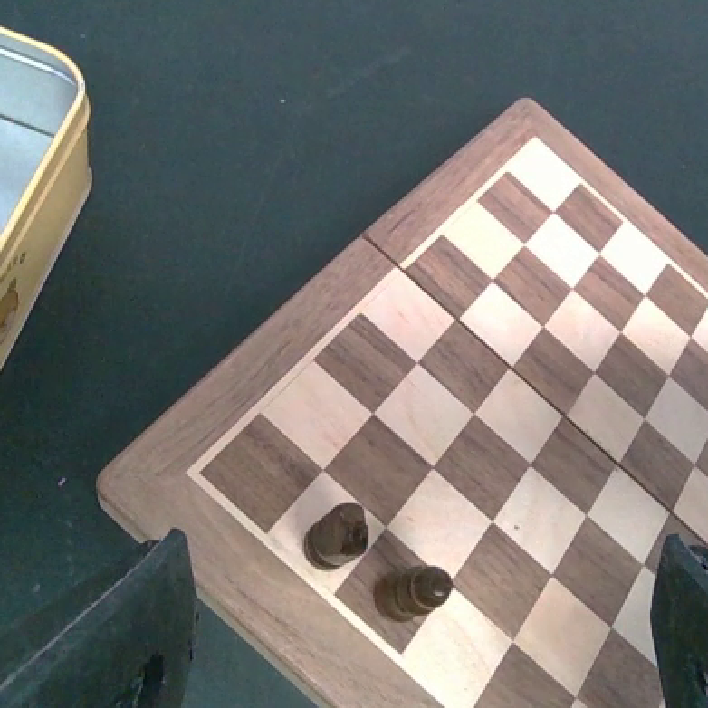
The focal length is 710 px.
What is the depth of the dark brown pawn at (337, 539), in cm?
22.3
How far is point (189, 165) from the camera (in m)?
0.315
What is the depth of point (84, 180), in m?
0.278
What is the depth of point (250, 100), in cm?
34.2
